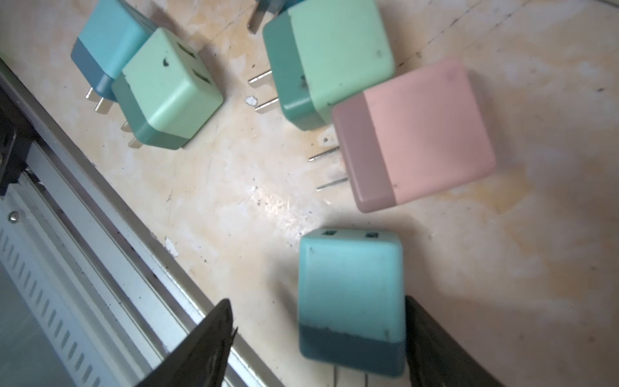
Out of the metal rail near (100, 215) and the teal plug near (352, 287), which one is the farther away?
the metal rail
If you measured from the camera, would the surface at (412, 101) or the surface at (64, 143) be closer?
the surface at (412, 101)
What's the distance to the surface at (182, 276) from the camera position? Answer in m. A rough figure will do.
0.14 m
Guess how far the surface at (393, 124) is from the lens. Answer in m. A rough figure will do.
0.08 m
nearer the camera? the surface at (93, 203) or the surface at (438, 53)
the surface at (438, 53)
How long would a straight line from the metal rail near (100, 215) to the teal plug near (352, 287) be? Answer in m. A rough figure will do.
0.20 m
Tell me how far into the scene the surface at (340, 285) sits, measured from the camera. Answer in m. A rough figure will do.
0.08 m
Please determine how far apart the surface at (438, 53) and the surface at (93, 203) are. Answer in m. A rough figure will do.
0.24 m
